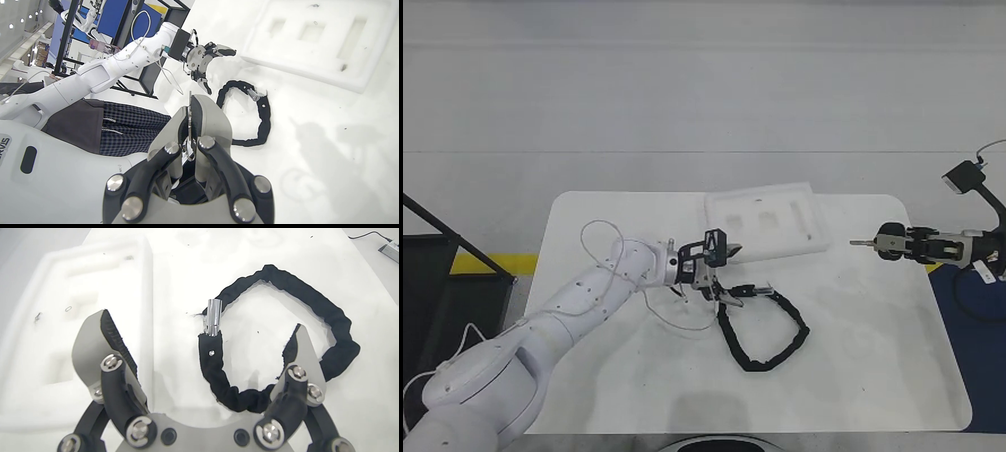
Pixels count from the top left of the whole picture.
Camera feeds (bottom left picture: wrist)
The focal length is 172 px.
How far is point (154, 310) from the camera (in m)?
0.28
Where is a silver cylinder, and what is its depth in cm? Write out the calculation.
Position in the image: (213, 316)
Opposite edges: (210, 335), (215, 299)
Apparent span = √((215 − 210)² + (335 − 299)²) = 36 px
True span ≈ 4.8 cm
Depth = focal length × true span ÷ apparent span = 172 × 4.8 ÷ 36 = 22.9 cm
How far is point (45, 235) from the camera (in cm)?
158.8
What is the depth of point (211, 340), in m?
0.21
